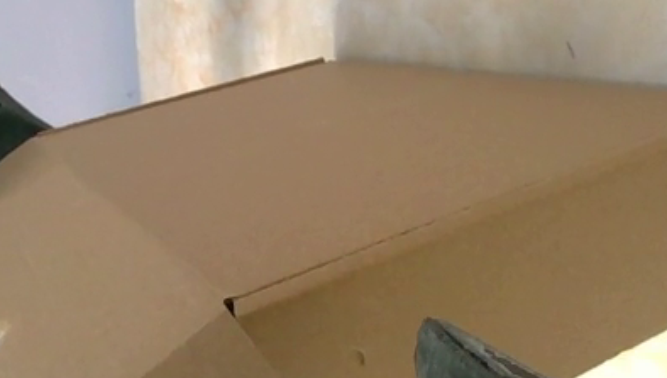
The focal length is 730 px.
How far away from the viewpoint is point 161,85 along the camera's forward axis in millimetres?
747

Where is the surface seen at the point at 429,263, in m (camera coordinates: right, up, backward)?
(0.022, -0.018, -0.179)

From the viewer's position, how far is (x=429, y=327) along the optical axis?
0.483ft

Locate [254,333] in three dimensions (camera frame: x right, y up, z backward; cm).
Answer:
(-1.7, -3.1, -15.8)

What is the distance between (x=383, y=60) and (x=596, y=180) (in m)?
0.226

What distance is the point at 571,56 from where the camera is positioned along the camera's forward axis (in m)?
0.310

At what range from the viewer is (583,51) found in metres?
0.305

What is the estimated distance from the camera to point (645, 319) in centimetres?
22.9

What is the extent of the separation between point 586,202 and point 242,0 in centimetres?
40.0

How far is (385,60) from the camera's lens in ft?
1.357

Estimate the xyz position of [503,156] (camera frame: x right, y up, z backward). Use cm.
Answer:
(4.8, 0.9, -22.4)

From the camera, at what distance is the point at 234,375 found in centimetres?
14.6

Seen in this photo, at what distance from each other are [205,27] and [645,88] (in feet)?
1.377

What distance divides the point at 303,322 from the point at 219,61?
0.474 m

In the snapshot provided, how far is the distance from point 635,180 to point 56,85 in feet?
2.342

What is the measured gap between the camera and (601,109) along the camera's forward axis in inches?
10.06

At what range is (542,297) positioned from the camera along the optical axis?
0.199 metres
